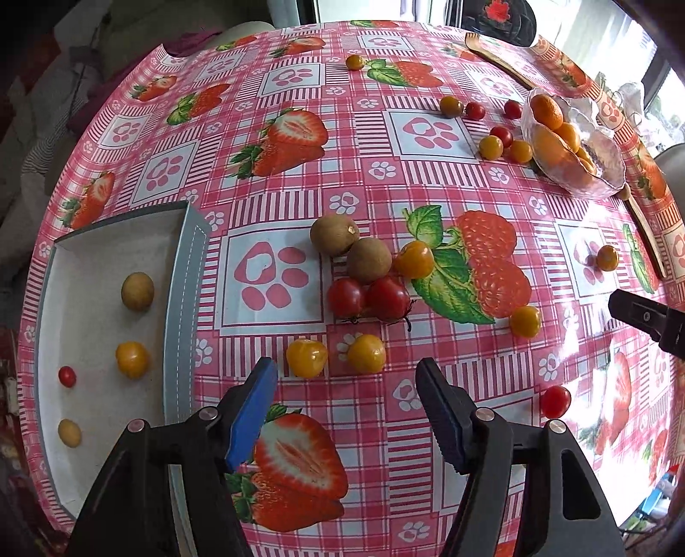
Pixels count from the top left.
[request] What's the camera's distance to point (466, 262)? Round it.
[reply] 6 in
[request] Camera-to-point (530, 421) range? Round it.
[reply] 5 in
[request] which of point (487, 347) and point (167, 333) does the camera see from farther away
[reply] point (487, 347)
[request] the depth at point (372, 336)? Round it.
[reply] 5 in
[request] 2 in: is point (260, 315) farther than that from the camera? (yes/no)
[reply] yes
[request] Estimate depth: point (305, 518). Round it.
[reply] 5 in
